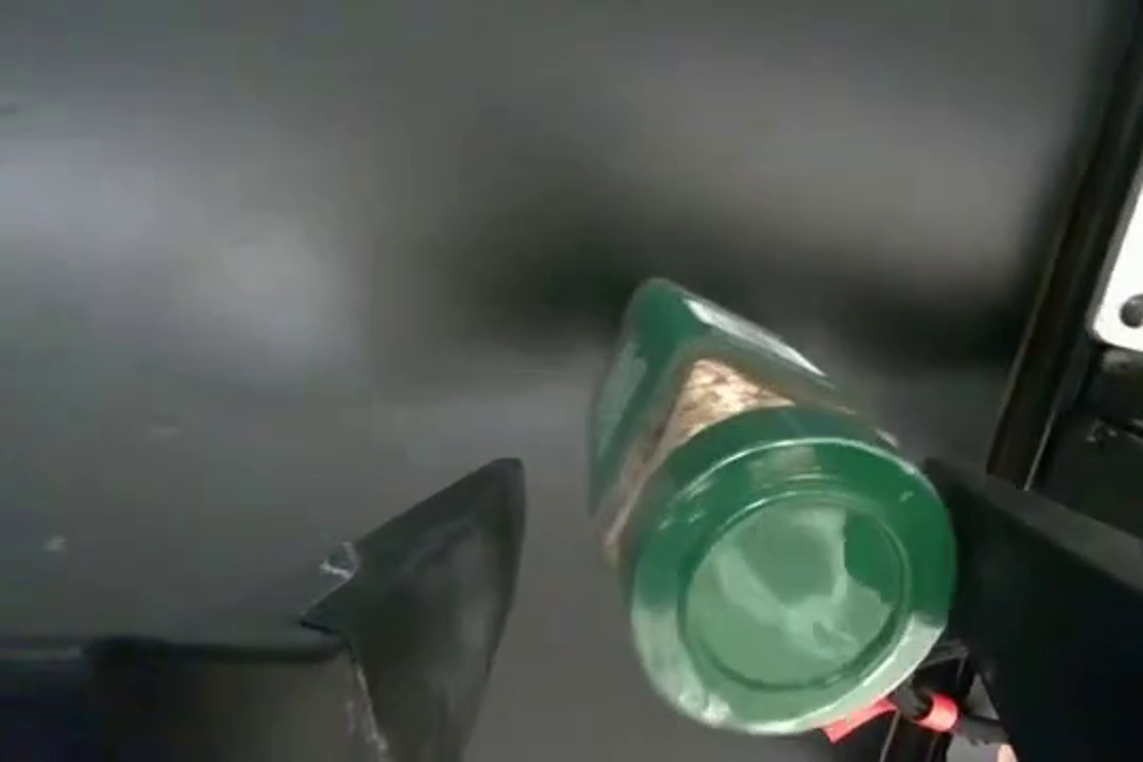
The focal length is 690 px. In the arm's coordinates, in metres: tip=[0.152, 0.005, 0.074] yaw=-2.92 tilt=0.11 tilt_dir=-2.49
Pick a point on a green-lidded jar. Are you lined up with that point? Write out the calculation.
Green-lidded jar: at (773, 538)
Where the gripper would land: (741, 495)
Offset right in the picture: about -0.001 m
Offset up in the picture: about 0.005 m, ignoring height (the point only appears below the landing spot because of the viewpoint)
Picture right, in the arm's axes = (cos(yaw), sin(yaw)) = (cos(-2.92), sin(-2.92)) = (-0.976, -0.220)
Picture up, in the arm's axes = (-sin(yaw), cos(yaw)) = (0.220, -0.976)
Move = offset right * picture right + offset up * picture up = -0.001 * (-0.976, -0.220) + 0.005 * (0.220, -0.976) = (0.002, -0.005) m
Target = tip + move = (0.152, 0.005) + (0.002, -0.005) = (0.154, 0.000) m
Distance to move = sqrt(0.002^2 + (-0.005)^2) = 0.005 m
Lined up (within 0.02 m)? 0.005 < 0.02, so yes
